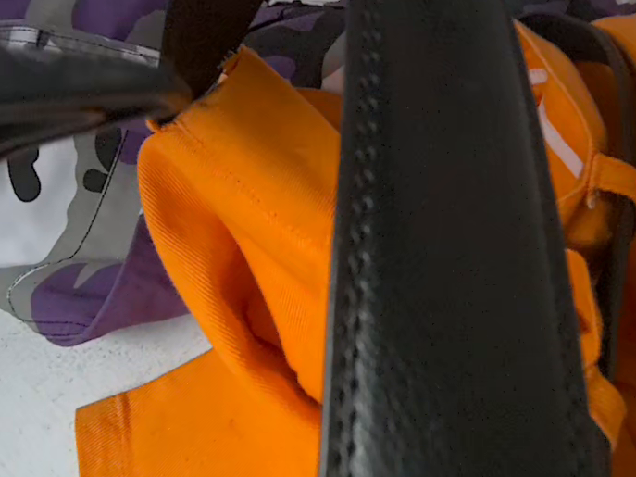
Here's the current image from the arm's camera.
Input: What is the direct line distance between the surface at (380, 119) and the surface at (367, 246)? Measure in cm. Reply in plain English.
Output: The estimated distance from the surface at (367, 246) to the surface at (380, 119) is 1.6 cm.
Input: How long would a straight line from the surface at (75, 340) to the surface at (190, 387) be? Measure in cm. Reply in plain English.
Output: A string stretched from the surface at (75, 340) to the surface at (190, 387) would measure 6.2 cm.
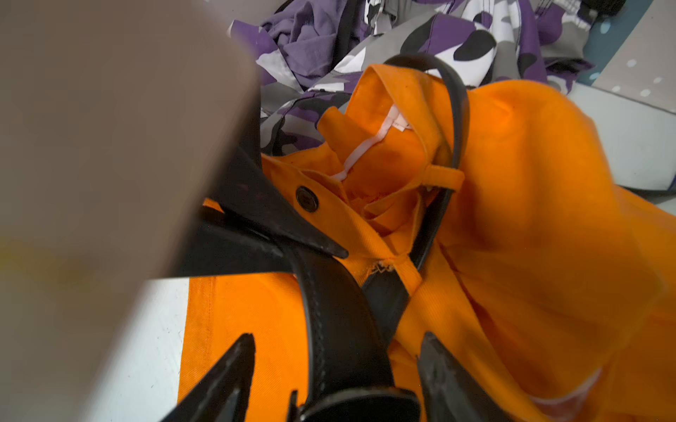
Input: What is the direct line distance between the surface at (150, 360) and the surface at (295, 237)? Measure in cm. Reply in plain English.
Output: The estimated distance from the surface at (295, 237) to the surface at (150, 360) is 23.8 cm.
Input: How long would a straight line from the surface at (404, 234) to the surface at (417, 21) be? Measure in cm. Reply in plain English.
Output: A string stretched from the surface at (404, 234) to the surface at (417, 21) would measure 28.5 cm.
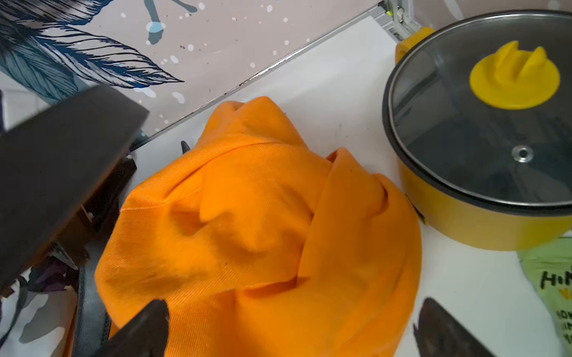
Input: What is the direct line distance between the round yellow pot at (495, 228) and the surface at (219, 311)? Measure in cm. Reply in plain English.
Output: The estimated distance from the surface at (219, 311) to the round yellow pot at (495, 228) is 20.6 cm.
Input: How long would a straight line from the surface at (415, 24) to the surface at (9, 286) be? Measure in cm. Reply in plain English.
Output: A string stretched from the surface at (415, 24) to the surface at (9, 286) would measure 57.6 cm.
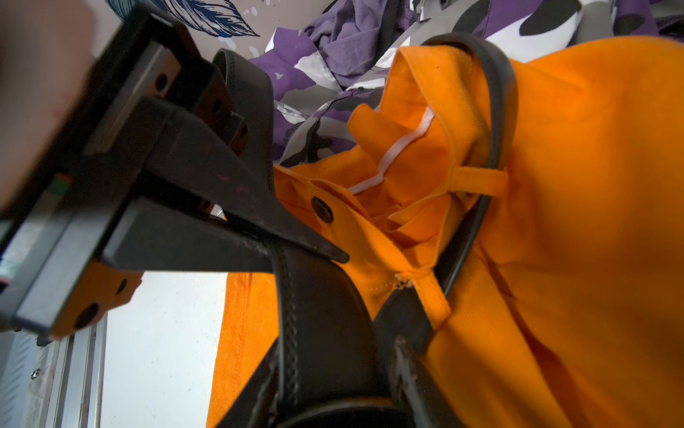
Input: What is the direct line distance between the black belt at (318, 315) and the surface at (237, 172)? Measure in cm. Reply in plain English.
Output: The estimated distance from the surface at (237, 172) to the black belt at (318, 315) is 5.3 cm.
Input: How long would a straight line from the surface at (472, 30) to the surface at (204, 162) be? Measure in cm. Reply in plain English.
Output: A string stretched from the surface at (472, 30) to the surface at (204, 162) would measure 29.4 cm.
